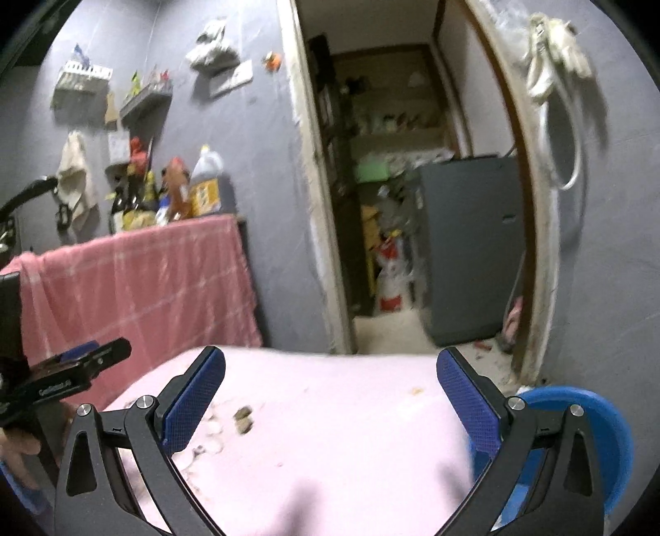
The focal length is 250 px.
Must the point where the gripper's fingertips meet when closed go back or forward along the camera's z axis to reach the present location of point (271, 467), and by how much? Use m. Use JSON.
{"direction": "forward", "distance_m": 0.043}

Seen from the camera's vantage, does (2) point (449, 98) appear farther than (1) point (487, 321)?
Yes

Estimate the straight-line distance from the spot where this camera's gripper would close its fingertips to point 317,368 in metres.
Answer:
0.23

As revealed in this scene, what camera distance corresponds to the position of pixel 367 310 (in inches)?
64.86

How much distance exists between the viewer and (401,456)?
16.5cm

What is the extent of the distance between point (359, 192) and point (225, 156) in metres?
1.11

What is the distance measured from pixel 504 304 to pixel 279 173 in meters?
1.11

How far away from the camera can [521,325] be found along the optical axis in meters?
0.74

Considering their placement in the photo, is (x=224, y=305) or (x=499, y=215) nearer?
(x=224, y=305)

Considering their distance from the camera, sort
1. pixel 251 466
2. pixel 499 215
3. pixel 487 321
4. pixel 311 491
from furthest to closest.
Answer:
pixel 487 321
pixel 499 215
pixel 251 466
pixel 311 491

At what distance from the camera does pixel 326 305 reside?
778 millimetres

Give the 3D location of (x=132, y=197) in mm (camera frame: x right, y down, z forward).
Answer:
(-642, -255, 626)

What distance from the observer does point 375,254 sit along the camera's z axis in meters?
1.62

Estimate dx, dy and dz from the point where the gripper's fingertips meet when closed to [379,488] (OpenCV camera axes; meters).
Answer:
(0.038, 0.125, 0.009)

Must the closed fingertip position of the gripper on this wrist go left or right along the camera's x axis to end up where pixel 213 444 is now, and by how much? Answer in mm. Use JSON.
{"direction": "left", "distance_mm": 116}

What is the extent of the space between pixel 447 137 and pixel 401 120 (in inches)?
15.10

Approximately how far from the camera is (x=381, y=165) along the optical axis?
1676 mm

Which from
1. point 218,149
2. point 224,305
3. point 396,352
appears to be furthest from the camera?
point 396,352

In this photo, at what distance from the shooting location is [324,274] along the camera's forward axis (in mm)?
754

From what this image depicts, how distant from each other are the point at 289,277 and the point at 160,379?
20.07 inches

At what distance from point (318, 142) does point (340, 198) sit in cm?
81.8

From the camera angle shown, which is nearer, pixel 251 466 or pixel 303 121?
pixel 251 466

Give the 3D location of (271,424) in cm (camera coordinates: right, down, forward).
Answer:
(-6.1, 16.1, 23.6)

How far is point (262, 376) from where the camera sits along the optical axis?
0.33m

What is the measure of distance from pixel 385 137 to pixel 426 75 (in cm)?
70.3

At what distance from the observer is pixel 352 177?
60.20 inches

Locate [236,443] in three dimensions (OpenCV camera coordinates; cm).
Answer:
(-9.2, 17.0, 20.4)
